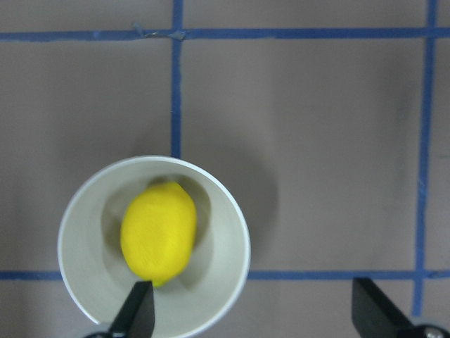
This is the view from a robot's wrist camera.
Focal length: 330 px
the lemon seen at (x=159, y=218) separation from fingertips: 128mm.
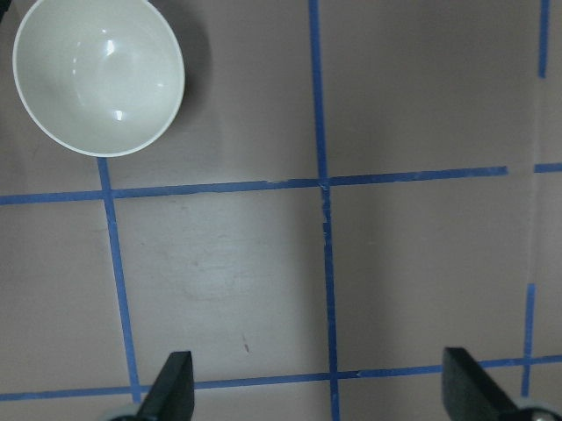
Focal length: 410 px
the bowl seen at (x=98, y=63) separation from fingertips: 388mm.
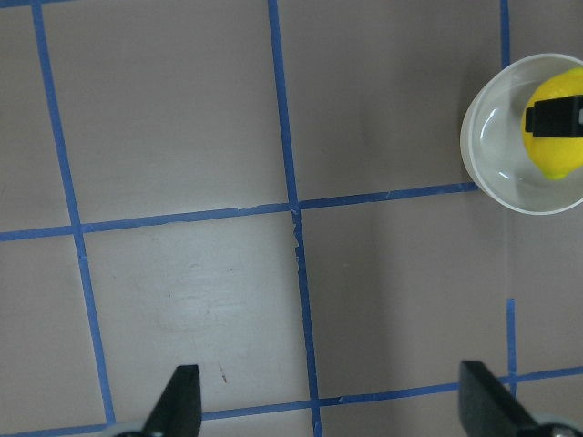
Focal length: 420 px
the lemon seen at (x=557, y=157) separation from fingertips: 339mm.
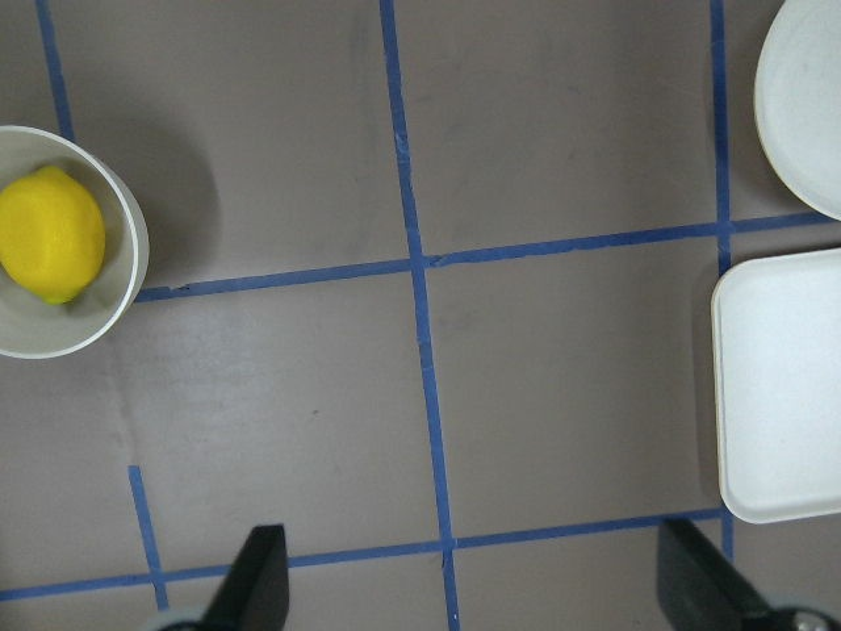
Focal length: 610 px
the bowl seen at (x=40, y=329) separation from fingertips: 399mm.
